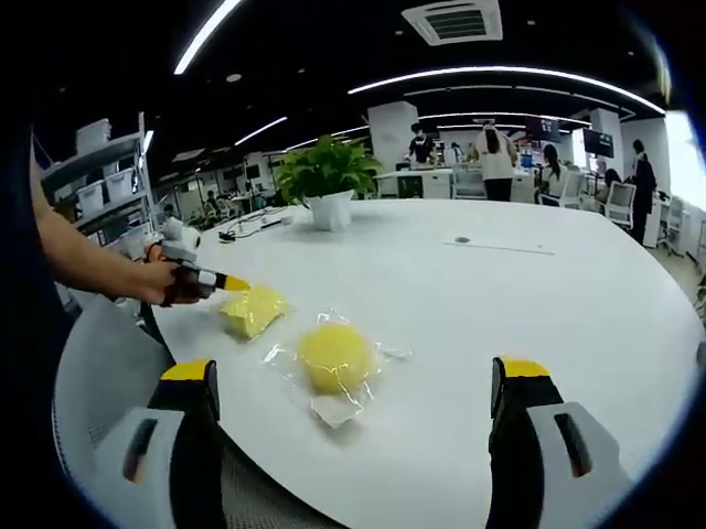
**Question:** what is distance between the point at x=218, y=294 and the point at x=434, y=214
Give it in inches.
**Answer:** About 29 in

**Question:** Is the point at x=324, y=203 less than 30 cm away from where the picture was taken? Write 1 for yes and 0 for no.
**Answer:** 0

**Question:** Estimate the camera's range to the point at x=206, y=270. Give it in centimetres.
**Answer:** About 34 cm

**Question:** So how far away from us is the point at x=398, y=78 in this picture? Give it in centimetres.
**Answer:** About 309 cm

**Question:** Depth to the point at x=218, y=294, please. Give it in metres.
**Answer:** About 0.48 m

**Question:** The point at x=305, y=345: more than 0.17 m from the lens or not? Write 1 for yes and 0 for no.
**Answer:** 1

